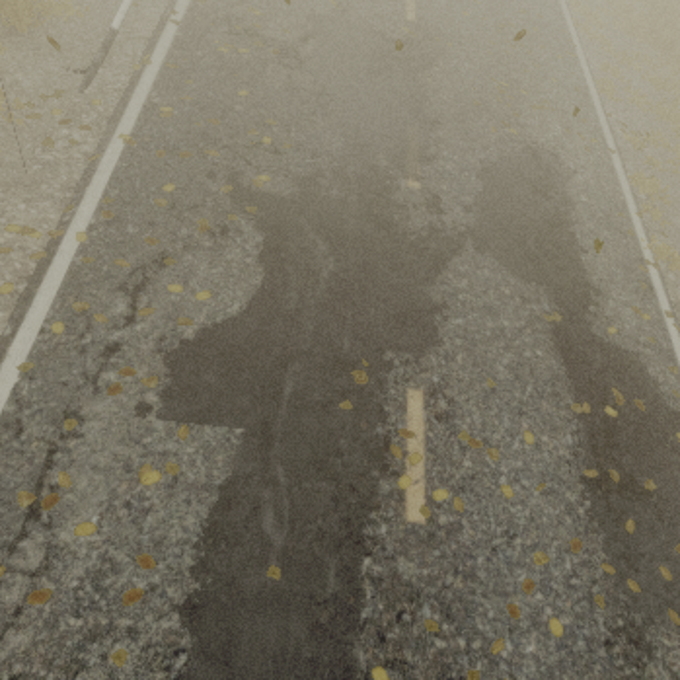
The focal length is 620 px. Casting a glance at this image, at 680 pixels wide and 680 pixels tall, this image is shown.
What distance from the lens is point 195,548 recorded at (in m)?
4.95

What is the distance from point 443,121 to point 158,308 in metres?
5.69

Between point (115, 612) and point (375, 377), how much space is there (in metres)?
3.15

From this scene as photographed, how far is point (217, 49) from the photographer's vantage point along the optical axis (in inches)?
402

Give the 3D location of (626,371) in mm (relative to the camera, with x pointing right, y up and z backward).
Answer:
(3481, -388, -7186)

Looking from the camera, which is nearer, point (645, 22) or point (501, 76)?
point (501, 76)

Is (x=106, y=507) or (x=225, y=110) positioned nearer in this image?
(x=106, y=507)

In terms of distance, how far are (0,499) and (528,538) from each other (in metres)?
4.38

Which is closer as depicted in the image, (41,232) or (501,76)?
(41,232)

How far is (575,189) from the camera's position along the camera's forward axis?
380 inches

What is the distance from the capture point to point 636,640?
4.88 m

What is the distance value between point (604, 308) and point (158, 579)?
6182 mm

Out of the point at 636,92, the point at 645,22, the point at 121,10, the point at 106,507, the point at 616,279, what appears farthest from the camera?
the point at 645,22

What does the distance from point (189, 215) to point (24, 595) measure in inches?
176

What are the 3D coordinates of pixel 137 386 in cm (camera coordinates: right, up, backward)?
(-179, -48, -596)

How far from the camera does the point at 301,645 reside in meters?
4.50

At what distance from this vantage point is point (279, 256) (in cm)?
740

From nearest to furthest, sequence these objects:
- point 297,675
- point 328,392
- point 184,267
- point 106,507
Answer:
1. point 297,675
2. point 106,507
3. point 328,392
4. point 184,267

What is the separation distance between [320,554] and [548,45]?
38.9ft

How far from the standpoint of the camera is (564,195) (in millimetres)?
9471

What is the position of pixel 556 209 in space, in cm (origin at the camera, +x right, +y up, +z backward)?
(320, 186, -917)

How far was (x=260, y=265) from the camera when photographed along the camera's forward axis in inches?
285

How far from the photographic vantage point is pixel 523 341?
7.14 m
